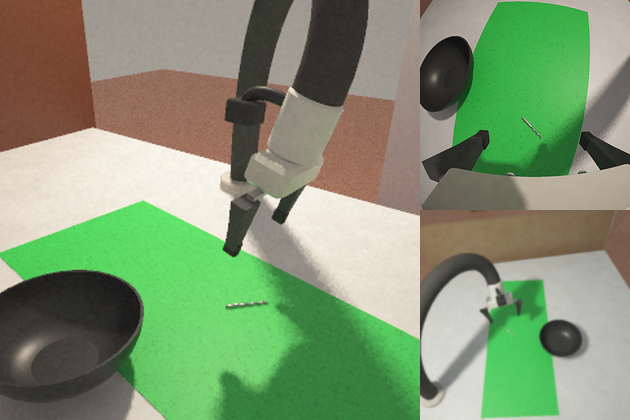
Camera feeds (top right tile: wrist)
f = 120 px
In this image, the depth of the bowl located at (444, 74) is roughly 25.2 centimetres.
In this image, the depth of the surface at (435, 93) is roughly 23.5 centimetres.
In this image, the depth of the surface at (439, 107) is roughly 20.9 centimetres.
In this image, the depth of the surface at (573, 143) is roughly 20.7 centimetres.
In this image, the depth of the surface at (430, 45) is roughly 28.5 centimetres.
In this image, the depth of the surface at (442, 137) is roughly 24.1 centimetres.
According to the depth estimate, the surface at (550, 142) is 21.2 centimetres from the camera.
